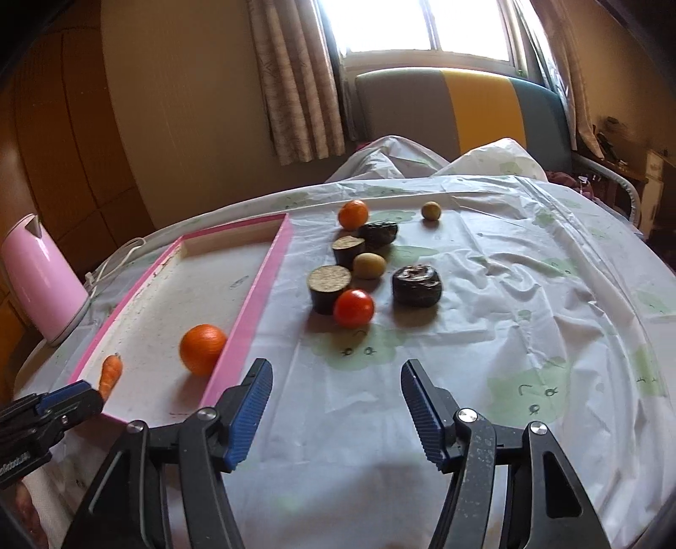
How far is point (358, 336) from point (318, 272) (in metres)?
0.064

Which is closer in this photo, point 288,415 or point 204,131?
point 288,415

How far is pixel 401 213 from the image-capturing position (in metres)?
0.341

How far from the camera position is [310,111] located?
2.848ft

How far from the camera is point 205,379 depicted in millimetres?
172

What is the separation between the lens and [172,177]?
1.249 meters

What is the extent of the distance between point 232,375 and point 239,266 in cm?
17.2

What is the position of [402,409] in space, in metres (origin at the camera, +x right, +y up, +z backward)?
(0.038, -0.065, -0.133)

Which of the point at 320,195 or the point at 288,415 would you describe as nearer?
the point at 288,415

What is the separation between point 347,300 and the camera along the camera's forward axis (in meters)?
0.185

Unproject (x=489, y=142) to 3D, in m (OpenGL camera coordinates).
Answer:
(0.675, 0.670, -0.841)

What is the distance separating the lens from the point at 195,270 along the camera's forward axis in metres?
0.314

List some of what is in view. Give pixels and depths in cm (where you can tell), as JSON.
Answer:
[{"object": "large orange", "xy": [202, 349], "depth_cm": 15.6}, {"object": "wrinkled white plastic cloth", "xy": [528, 317], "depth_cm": 16.0}, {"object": "red tomato", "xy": [354, 308], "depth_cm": 18.2}, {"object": "striped headboard", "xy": [465, 114], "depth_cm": 80.1}, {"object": "pink-rimmed tray", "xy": [254, 300], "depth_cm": 20.7}, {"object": "pink kettle", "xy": [40, 279]}]

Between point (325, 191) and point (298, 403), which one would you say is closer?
point (298, 403)

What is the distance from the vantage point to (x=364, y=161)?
27.59 inches

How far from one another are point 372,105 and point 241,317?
3.412 ft

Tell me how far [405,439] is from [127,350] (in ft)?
0.900

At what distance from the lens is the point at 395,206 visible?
354 millimetres
